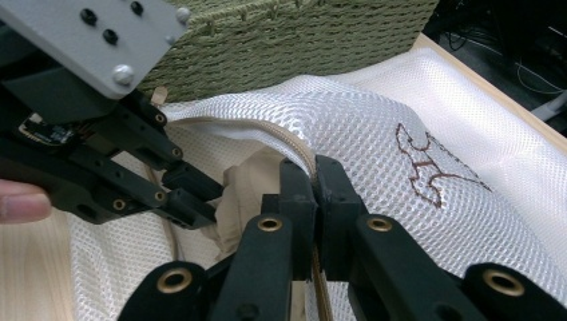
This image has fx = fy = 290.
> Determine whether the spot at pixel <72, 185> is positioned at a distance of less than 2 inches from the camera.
No.
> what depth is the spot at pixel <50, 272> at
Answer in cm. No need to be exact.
Approximately 21 centimetres.
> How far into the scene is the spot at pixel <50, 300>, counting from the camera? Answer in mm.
Approximately 202 millimetres.
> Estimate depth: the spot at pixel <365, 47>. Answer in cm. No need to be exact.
Approximately 34 centimetres.
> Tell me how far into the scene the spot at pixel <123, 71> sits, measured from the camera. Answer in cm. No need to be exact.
Approximately 9 centimetres.
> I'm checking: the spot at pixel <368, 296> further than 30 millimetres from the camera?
Yes.
